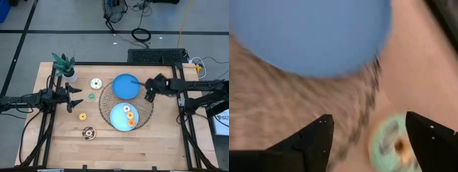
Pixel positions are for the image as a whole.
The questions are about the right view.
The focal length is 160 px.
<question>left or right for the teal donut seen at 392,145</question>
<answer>Right.</answer>
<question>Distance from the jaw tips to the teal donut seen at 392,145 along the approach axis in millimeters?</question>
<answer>61 millimeters.</answer>
